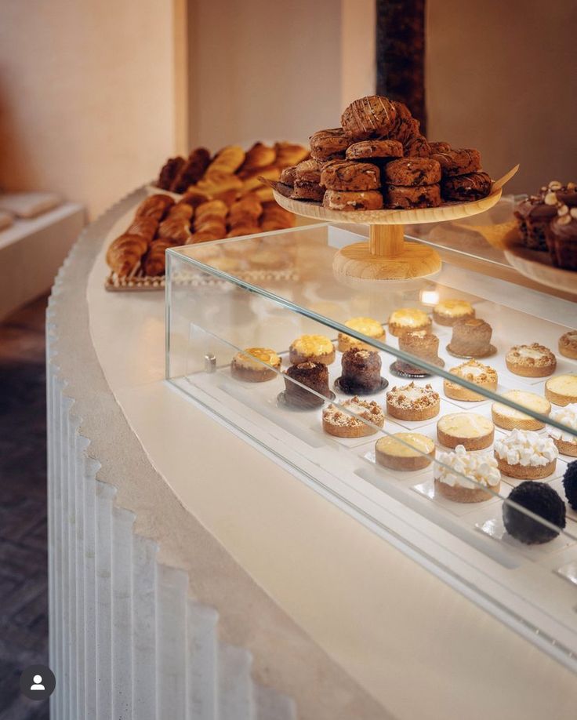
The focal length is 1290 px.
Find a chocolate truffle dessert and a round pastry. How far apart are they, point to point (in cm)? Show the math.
Chocolate truffle dessert: pixel (537, 506), depth ~ 147.9 cm
Round pastry: pixel (466, 476), depth ~ 153.5 cm
Offset in the image plane ~ 7.9 cm
Depth offset = 153.5 - 147.9 = 5.6 cm
Straight-line distance = sqrt(offset in the image plane**2 + depth offset**2) = sqrt(7.9**2 + 5.6**2) = 9.7 cm
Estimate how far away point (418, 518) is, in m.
1.58
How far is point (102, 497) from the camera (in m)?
1.69
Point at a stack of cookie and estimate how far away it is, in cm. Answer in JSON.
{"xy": [382, 164], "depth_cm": 176.4}
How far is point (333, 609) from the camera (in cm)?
144.1
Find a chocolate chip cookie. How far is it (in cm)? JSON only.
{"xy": [412, 172], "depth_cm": 171.1}
